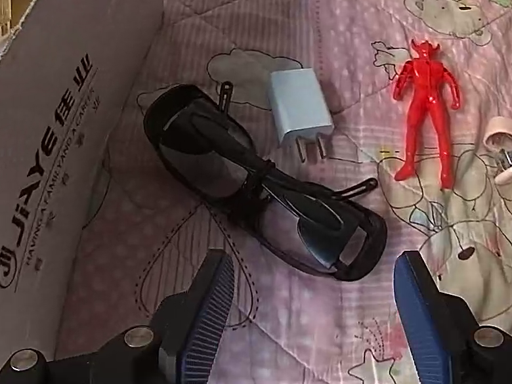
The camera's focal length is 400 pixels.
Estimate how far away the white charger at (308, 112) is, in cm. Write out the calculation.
Actual size ≈ 3.2 cm
Opposite edges: (275, 121), (327, 108)
Apparent size = √((327 - 275)² + (121 - 108)²) = 54 px
Distance = focal length · actual size / apparent size = 400 · 3.2 / 54 = 23.7 cm
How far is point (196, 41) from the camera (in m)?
0.26
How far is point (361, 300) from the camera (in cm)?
21.2
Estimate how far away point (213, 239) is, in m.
0.21
